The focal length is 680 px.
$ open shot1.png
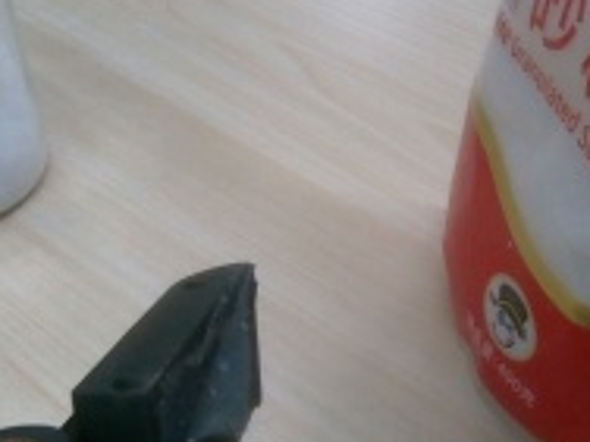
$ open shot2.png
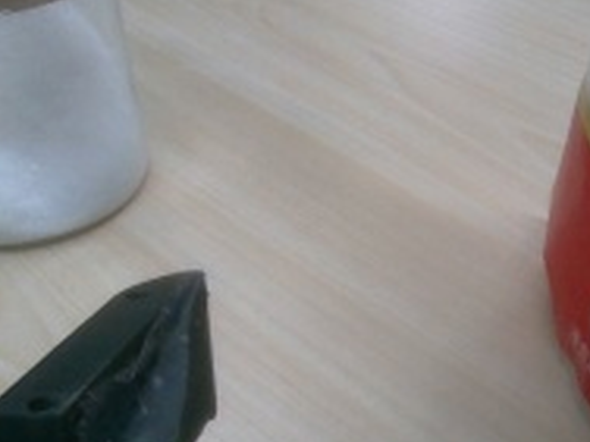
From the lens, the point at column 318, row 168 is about 26 centimetres away.
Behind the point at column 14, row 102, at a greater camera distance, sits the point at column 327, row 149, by 7 centimetres.
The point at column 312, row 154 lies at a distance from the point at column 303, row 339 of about 9 centimetres.
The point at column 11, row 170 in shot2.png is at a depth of 21 centimetres.
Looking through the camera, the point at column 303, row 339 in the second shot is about 20 centimetres away.
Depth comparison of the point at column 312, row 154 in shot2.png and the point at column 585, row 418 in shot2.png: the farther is the point at column 312, row 154 in shot2.png.
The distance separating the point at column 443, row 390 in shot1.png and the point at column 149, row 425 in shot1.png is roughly 14 centimetres.
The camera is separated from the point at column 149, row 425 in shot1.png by 7 centimetres.
